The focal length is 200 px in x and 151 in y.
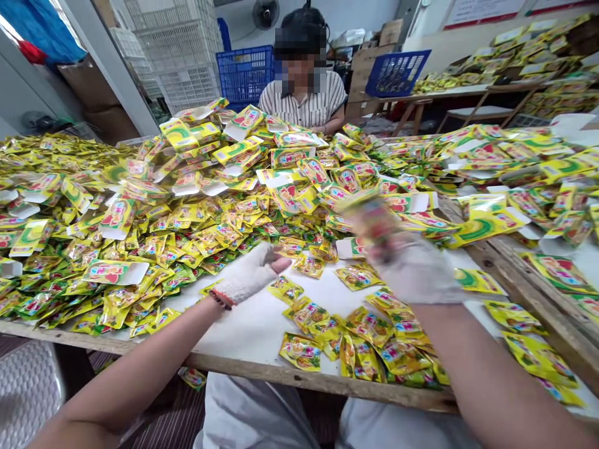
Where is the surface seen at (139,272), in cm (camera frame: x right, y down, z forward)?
(-31.1, 12.5, 31.9)

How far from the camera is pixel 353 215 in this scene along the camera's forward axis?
283 mm

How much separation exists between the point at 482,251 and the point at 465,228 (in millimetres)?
64

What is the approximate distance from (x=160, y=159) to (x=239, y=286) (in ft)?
1.564

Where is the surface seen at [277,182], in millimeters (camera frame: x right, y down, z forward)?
(-54, -129, 454)

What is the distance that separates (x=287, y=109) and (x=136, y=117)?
5.747 feet

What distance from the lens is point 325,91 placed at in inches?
40.10

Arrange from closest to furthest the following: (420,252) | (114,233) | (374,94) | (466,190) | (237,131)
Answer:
(420,252) → (114,233) → (237,131) → (466,190) → (374,94)

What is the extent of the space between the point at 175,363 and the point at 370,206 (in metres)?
0.360

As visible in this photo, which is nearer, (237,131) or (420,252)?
(420,252)

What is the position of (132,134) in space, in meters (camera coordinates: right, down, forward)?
(-2.053, -1.502, 2.018)

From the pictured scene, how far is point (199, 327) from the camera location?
0.778ft

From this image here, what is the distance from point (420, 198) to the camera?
523 millimetres

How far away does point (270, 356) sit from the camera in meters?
0.294

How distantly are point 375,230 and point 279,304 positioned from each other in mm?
230

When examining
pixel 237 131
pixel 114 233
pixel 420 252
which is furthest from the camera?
pixel 237 131

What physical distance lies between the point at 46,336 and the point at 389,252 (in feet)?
1.979

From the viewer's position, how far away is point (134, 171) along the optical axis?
0.412 meters

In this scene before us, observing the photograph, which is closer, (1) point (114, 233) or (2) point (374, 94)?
(1) point (114, 233)

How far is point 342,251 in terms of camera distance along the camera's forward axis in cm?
45.4

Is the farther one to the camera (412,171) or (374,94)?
(374,94)

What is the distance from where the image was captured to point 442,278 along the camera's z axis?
10.85 inches

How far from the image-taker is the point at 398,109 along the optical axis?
140.49 inches
